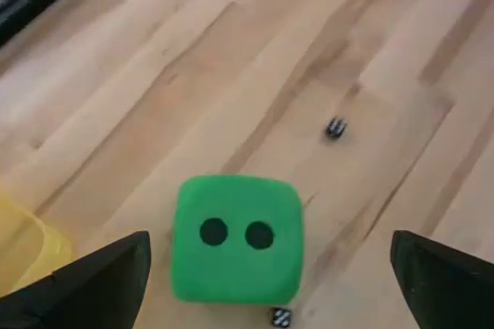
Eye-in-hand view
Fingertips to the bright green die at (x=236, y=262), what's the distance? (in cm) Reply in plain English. Straight-line range from the fingertips to the bright green die at (x=236, y=262): 9.9 centimeters.
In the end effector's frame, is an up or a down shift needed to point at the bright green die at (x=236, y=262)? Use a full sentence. To aim directly at the bright green die at (x=236, y=262), the end effector must shift, in its own frame, down.
